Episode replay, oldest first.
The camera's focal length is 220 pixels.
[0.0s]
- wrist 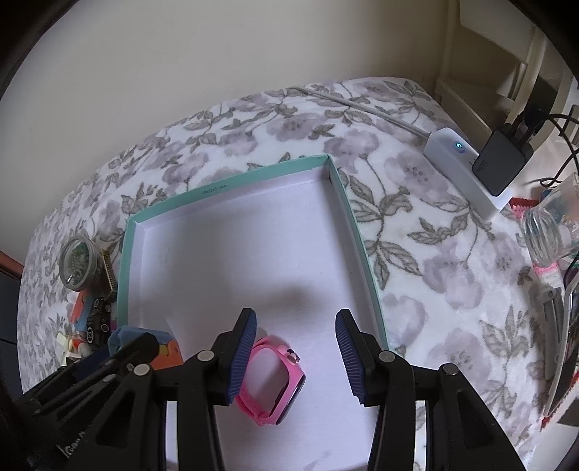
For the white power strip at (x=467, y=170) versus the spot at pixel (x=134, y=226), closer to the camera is the white power strip at (x=467, y=170).
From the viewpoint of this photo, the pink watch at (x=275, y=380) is 15.3 centimetres away.
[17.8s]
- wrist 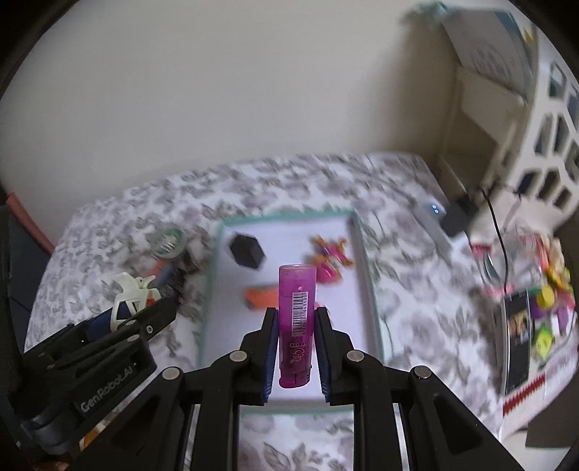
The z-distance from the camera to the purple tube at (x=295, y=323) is 11.1 centimetres.
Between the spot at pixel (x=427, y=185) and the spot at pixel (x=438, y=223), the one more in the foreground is the spot at pixel (x=438, y=223).
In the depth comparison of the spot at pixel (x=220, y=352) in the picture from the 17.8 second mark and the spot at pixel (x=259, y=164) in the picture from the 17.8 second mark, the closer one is the spot at pixel (x=220, y=352) in the picture from the 17.8 second mark.
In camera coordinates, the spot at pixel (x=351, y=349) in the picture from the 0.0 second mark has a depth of 8.3 centimetres.
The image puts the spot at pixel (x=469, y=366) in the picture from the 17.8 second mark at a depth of 21.7 centimetres.
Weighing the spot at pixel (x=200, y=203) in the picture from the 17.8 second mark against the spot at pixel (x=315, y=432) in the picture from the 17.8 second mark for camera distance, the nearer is the spot at pixel (x=315, y=432) in the picture from the 17.8 second mark.
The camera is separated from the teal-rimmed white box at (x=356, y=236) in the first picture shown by 16.2 centimetres.
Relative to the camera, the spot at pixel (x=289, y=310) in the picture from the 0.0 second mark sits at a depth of 17.3 centimetres.
